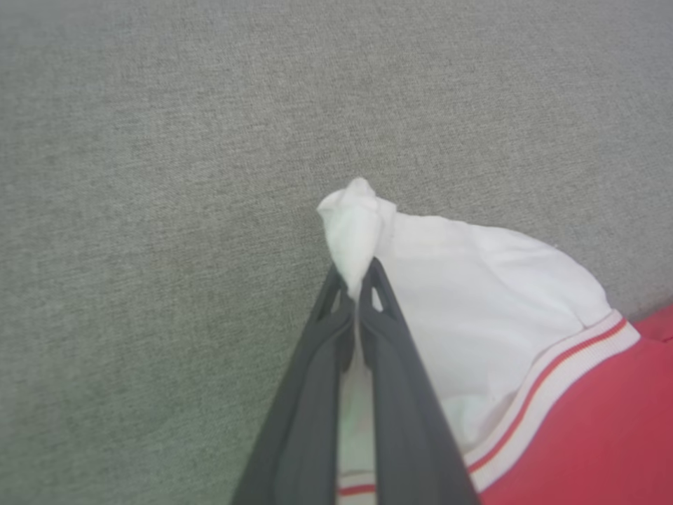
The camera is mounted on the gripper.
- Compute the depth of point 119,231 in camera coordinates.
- Looks like 0.141m.
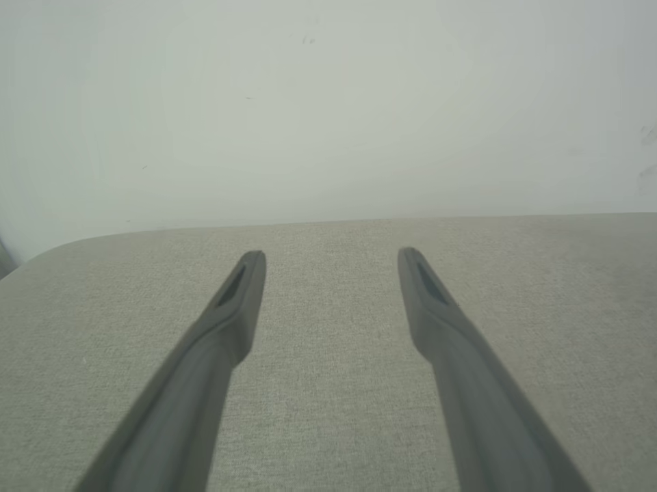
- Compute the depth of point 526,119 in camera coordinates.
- Looks like 0.616m.
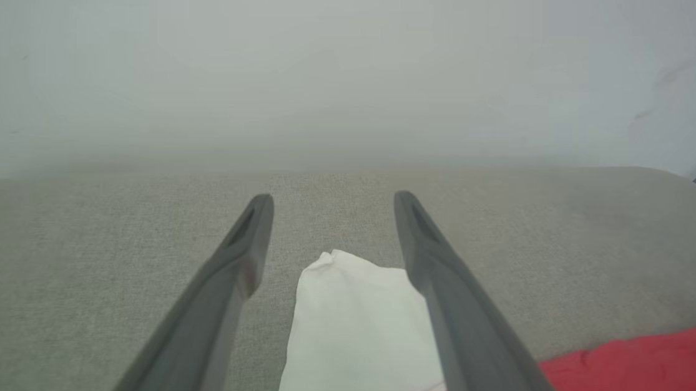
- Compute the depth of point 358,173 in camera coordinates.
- Looks like 0.362m.
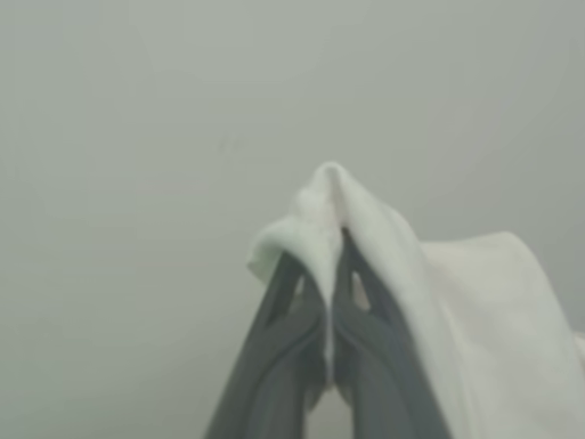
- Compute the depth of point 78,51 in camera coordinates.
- Looks like 0.376m.
